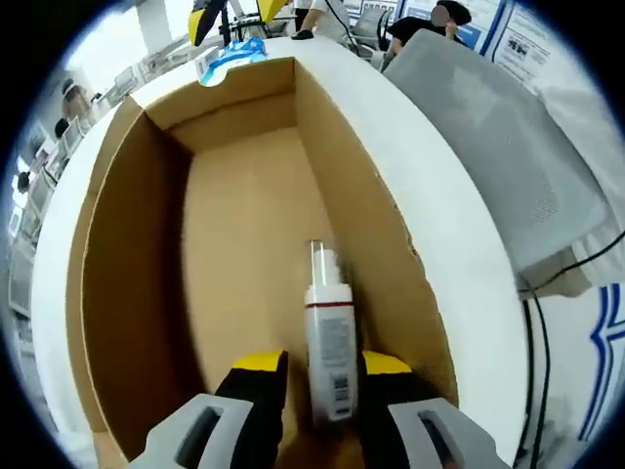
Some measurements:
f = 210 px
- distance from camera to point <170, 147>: 6 in
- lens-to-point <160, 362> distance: 4 in
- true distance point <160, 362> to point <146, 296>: 2 in
